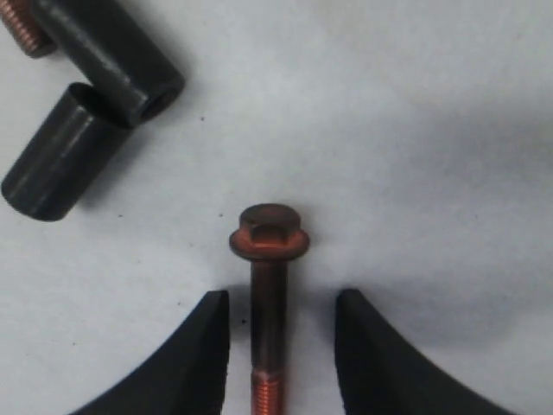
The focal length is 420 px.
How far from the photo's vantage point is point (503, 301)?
11.4 cm

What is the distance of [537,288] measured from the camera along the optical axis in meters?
0.11

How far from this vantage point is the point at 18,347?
0.14 meters

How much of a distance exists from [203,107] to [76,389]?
9.9cm

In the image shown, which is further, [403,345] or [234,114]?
[234,114]

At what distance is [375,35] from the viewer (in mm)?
105

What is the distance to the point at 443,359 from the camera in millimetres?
119

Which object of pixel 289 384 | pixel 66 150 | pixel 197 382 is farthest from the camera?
pixel 289 384

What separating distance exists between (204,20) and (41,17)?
1.47 inches

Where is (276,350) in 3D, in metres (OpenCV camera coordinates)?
(-0.002, 0.044, 0.116)

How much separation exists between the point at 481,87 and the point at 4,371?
0.17m

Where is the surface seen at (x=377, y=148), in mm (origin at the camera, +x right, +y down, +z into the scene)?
(25, -11, 110)

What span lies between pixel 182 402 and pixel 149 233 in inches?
2.41

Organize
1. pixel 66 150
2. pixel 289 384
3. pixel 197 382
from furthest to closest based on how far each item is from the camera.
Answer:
1. pixel 289 384
2. pixel 66 150
3. pixel 197 382

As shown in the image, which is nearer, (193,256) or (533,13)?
(533,13)

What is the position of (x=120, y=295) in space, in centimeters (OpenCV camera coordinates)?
(-4.8, 3.2, 12.8)

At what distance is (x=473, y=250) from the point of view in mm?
112

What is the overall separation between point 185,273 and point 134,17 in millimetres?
71

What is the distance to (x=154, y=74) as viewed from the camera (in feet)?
0.32

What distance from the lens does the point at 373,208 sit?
4.46 inches

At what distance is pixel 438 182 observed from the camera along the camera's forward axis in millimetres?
110
